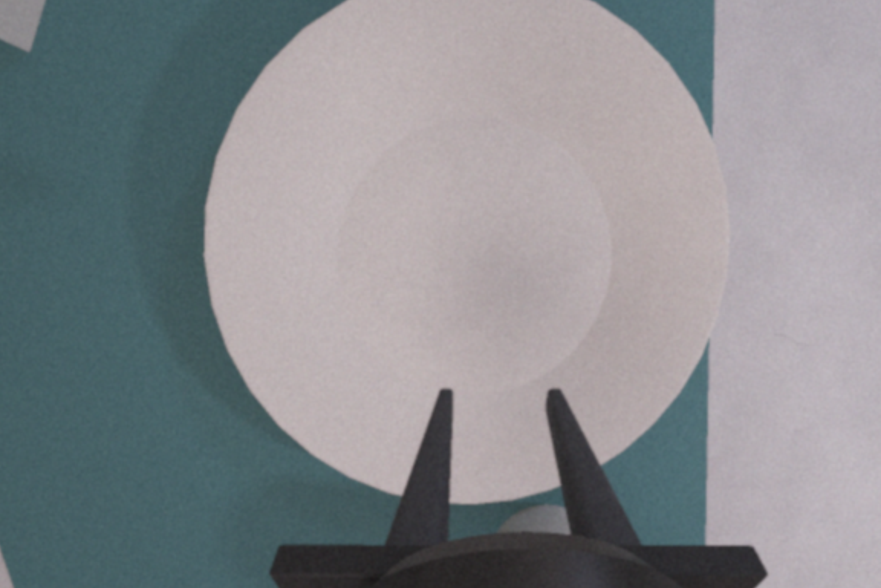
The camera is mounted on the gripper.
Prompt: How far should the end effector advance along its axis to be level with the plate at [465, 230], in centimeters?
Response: 11.5

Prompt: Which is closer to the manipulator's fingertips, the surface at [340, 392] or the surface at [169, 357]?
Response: surface at [340, 392]

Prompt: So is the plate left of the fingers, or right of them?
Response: left

